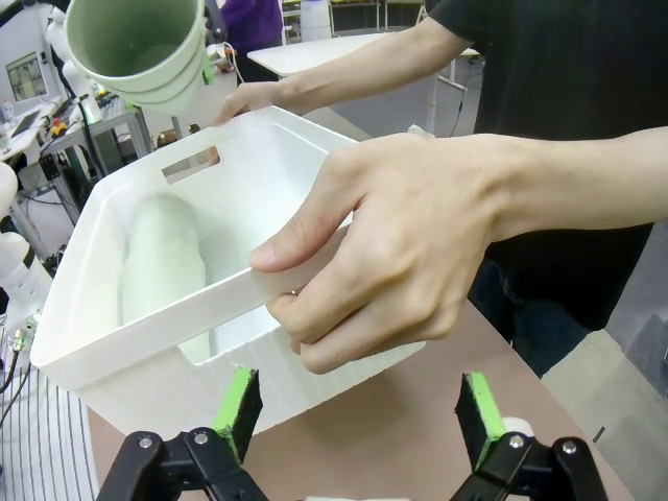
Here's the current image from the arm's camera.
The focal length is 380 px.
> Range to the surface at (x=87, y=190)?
The camera is 88.7 inches from the surface at (x=87, y=190).
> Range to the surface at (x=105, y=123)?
The camera is 67.1 inches from the surface at (x=105, y=123).
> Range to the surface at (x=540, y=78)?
The camera is 15.0 inches from the surface at (x=540, y=78).
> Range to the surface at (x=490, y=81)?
The camera is 18.9 inches from the surface at (x=490, y=81).
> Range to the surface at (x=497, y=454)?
The camera is 3.3 inches from the surface at (x=497, y=454).
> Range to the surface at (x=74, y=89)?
The camera is 59.1 inches from the surface at (x=74, y=89).
